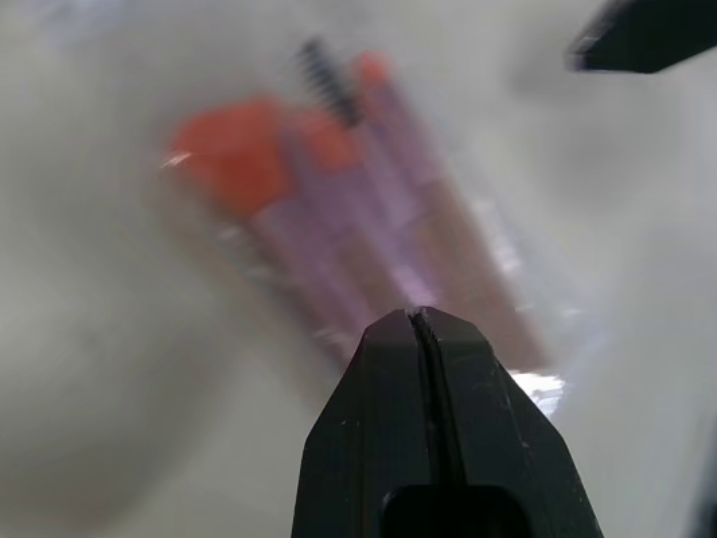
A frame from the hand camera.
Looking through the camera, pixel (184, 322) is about 107 mm away.
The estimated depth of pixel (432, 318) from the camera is 89 mm.
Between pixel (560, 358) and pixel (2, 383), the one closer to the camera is pixel (2, 383).
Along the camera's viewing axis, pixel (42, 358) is 92 mm out.
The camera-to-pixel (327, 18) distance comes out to 151 mm.
